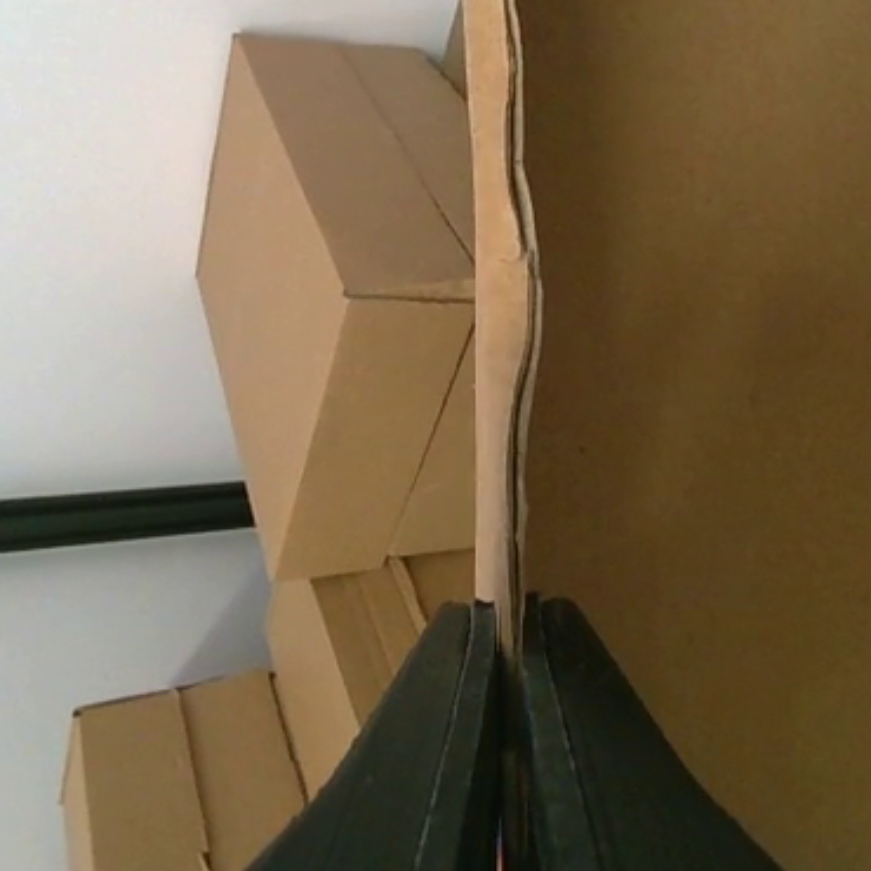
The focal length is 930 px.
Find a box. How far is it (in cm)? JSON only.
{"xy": [335, 267], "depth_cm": 38.1}
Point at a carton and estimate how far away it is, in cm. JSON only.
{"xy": [858, 38], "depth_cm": 18.0}
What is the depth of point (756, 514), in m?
0.164
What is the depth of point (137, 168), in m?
0.583
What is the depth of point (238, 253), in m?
0.531
